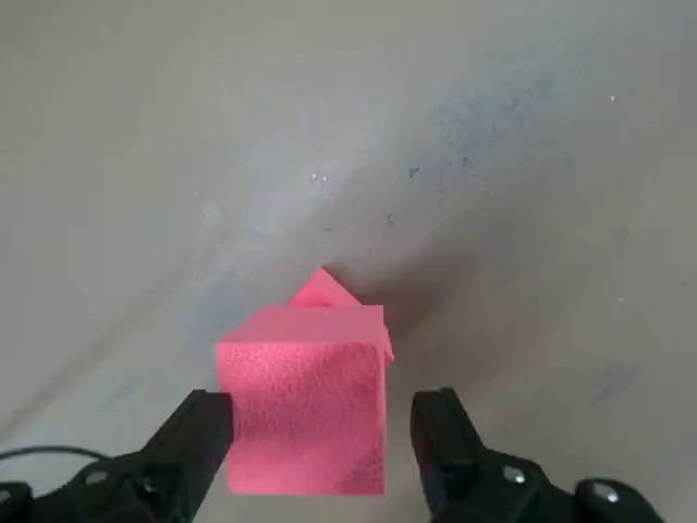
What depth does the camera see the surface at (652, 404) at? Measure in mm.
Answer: about 277 millimetres
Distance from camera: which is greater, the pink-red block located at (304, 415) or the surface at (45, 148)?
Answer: the surface at (45, 148)
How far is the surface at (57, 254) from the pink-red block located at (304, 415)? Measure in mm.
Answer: about 217 millimetres
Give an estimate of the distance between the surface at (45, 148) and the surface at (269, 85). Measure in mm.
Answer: about 145 millimetres
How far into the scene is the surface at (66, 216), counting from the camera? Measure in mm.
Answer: about 263 millimetres
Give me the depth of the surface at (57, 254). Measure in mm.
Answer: about 266 millimetres
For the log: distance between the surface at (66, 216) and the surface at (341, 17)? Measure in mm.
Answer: about 209 millimetres
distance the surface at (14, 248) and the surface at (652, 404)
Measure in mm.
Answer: about 427 millimetres
